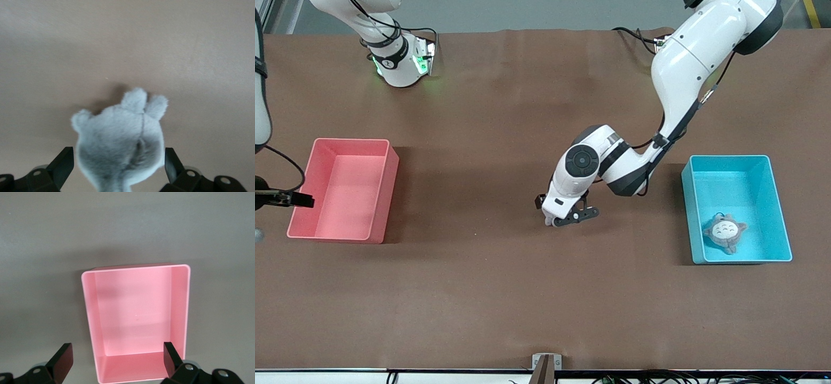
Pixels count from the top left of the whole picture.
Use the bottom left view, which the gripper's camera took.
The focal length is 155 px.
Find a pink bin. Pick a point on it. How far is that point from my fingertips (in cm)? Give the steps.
Where the fingertips would meet: pixel (118, 344), depth ≈ 16.4 cm
Pink bin: pixel (136, 312), depth ≈ 47.4 cm
Forward = object depth − fingertip depth = 47.4 − 16.4 = 31.0 cm
Right of the fingertips ≈ 3.4 cm
Down from the fingertips ≈ 1.2 cm
Total distance = √(forward² + right² + down²) = √(31.0² + 3.4² + 1.2²) = 31.2 cm
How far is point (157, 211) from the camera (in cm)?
39.4
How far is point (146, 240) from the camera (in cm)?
41.3
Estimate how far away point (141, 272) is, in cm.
43.8
